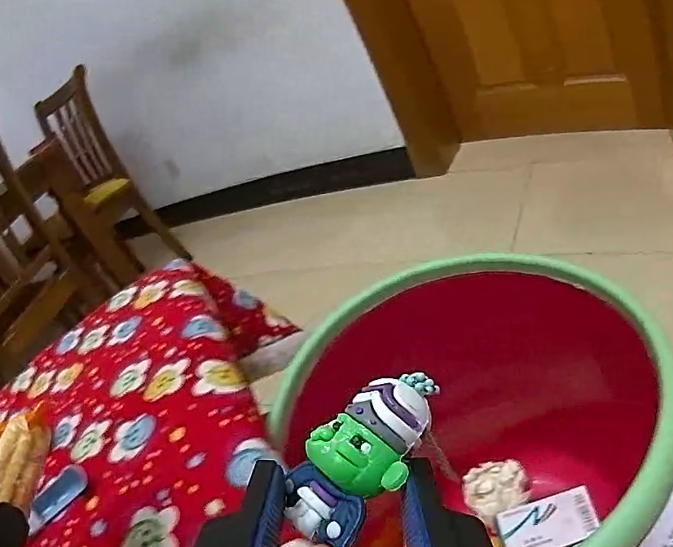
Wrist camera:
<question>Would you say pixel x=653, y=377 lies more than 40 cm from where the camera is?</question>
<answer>no</answer>
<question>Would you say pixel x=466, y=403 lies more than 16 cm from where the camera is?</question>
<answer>yes</answer>
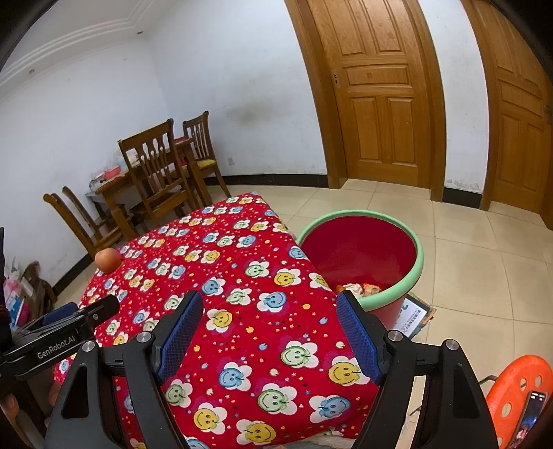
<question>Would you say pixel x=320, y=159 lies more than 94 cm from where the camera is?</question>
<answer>yes</answer>
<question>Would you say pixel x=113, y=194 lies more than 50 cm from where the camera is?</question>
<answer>yes</answer>
